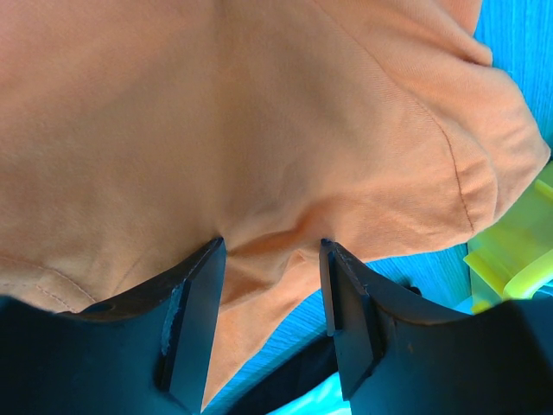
1. depth from camera for the cloth at (x=271, y=125)
[m]
approximately 0.122 metres
